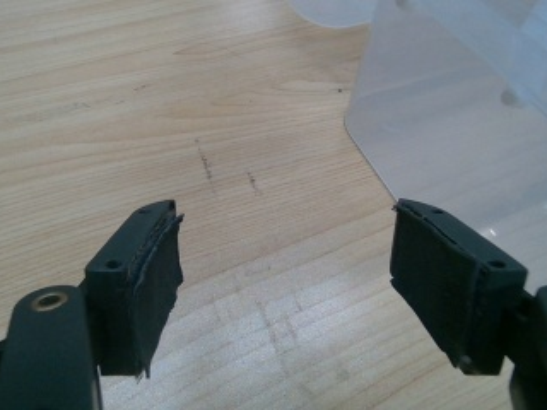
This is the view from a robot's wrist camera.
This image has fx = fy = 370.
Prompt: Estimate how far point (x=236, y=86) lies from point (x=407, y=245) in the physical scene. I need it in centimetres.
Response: 17.6 cm.

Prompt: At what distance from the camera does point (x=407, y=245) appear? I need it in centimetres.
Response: 9.7 cm.

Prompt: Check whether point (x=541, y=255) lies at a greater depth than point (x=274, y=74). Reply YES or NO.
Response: NO.

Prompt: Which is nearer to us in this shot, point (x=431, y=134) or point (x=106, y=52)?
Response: Point (x=431, y=134).

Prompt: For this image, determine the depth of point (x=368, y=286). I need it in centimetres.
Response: 17.4 cm.

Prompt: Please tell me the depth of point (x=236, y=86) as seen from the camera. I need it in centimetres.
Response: 23.8 cm.

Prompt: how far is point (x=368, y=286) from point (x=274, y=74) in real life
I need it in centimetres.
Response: 15.0 cm.

